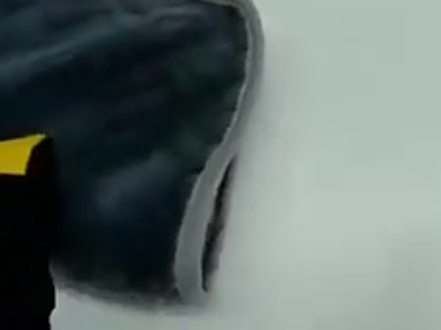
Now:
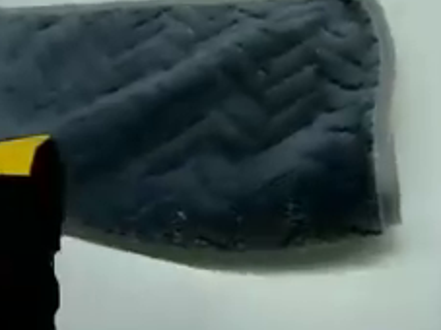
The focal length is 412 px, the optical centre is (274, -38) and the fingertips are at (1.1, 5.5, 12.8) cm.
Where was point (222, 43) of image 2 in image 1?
[88, 35]
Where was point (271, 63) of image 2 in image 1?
[126, 73]
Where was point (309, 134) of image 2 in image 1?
[140, 172]
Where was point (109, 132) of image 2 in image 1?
out of view
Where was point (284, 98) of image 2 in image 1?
[128, 119]
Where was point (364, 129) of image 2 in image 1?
[186, 186]
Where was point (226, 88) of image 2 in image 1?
[76, 91]
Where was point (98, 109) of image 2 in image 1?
out of view
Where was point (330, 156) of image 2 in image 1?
[148, 205]
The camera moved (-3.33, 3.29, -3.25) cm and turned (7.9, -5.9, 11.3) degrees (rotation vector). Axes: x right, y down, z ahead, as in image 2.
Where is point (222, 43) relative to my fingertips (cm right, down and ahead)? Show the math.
In image 1: (88, 35)
Lens distortion: too large to triangulate
Estimated depth: about 21.2 cm
Right of the camera = (x - centre x) * depth / focal length = (222 - 274) * 21.2 / 412 = -2.7 cm
Down from the camera = (y - centre y) * depth / focal length = (43 - (-38)) * 21.2 / 412 = 4.2 cm
Offset = (right, down, depth) - fingertips = (-2.7, 4.2, 21.2) - (1.1, 5.5, 12.8) = (-3.8, -1.3, 8.4) cm
Between the fingers? no
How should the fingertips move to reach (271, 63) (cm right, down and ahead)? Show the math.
In image 1: (126, 73)
Lens distortion: too large to triangulate
Estimated depth: about 19.1 cm
Right of the camera = (x - centre x) * depth / focal length = (271 - 274) * 19.1 / 412 = -0.1 cm
Down from the camera = (y - centre y) * depth / focal length = (63 - (-38)) * 19.1 / 412 = 4.7 cm
Offset = (right, down, depth) - fingertips = (-0.1, 4.7, 19.1) - (1.1, 5.5, 12.8) = (-1.2, -0.8, 6.3) cm
Between the fingers? no
